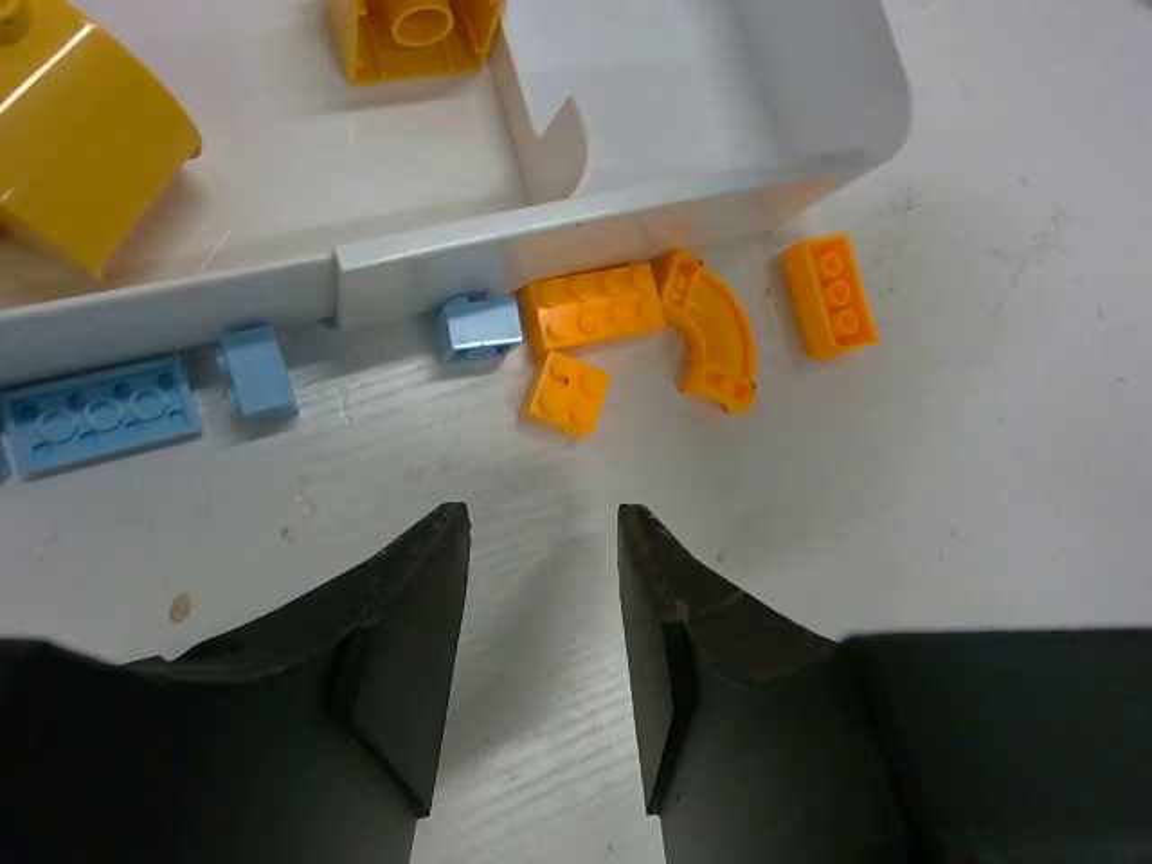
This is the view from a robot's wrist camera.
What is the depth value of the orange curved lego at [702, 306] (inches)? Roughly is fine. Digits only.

7

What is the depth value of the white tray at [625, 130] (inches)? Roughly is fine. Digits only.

7

